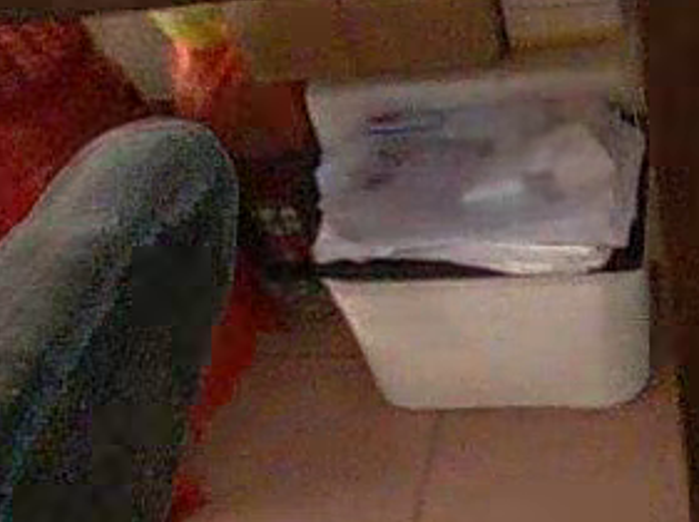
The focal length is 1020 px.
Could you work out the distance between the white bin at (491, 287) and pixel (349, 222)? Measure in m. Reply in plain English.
0.149 m or so.
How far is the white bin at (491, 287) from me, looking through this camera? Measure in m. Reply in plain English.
It's 0.929 m away.
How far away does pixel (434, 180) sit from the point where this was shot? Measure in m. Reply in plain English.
Around 0.981 m.
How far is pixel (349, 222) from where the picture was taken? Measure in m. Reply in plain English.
It's about 0.972 m away.
